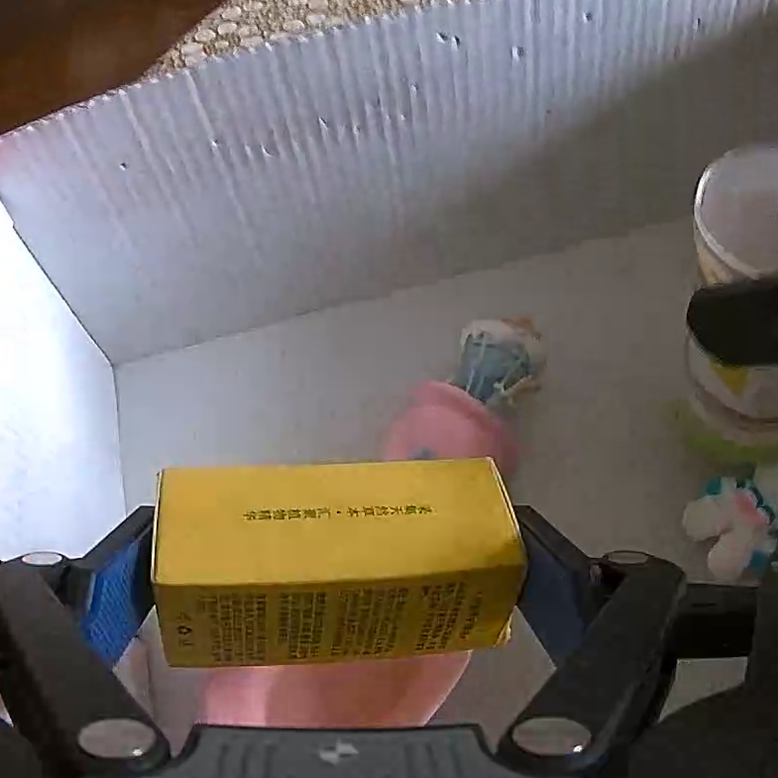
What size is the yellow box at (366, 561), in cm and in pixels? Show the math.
Physical size ≈ 6.6 cm
Edge pixels: (152, 569), (524, 556)
Apparent size = √((524 - 152)² + (569 - 556)²) = 372 px
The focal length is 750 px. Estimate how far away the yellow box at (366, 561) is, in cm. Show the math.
Depth = focal length · physical size / apparent size = 750 · 6.6 / 372 = 13.3 cm
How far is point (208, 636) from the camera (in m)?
0.129
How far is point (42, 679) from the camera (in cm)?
7.0
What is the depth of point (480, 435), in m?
0.197
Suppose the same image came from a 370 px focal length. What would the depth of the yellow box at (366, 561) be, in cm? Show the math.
Depth = focal length · physical size / apparent size = 370 · 6.6 / 372 = 6.6 cm
